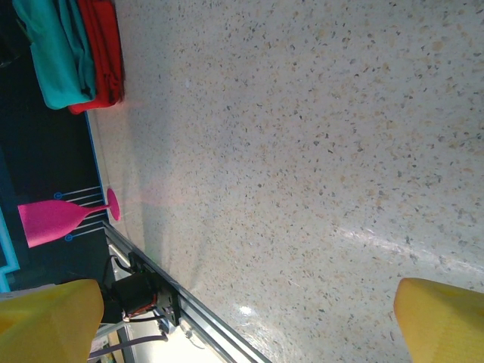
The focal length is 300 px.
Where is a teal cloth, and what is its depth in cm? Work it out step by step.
Location: (59, 48)
Endpoints: (32, 56), (87, 39)
Span in pixels = √((87 - 32)² + (56 - 39)²) = 58 px
Physical span ≈ 7.8 cm
Distance = focal length · physical span / span in pixels = 300 · 7.8 / 58 = 40.3 cm
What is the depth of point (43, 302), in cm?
7.6
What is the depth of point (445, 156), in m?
0.141
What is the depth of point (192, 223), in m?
0.369
